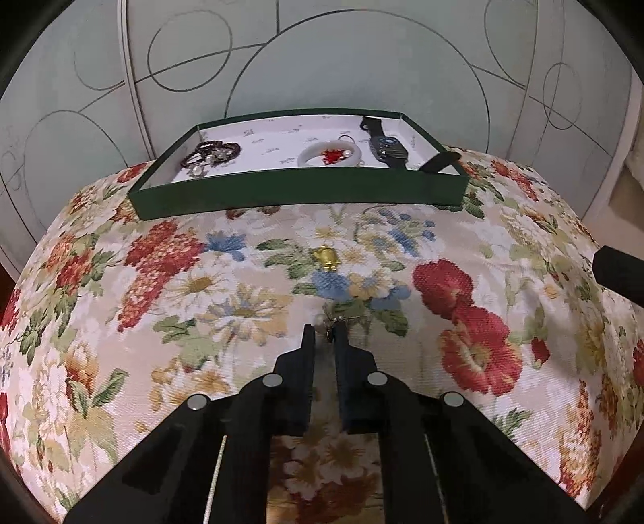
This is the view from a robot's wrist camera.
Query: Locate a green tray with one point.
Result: (298, 194)
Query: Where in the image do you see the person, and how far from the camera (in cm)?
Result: not in view
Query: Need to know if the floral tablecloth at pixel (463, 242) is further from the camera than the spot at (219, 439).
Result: yes
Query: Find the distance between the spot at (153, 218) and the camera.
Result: 19.5 cm
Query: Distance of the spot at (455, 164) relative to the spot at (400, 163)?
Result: 6.5 cm
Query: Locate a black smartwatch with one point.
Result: (387, 147)
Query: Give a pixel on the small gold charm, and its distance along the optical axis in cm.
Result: (328, 257), 16.1 cm
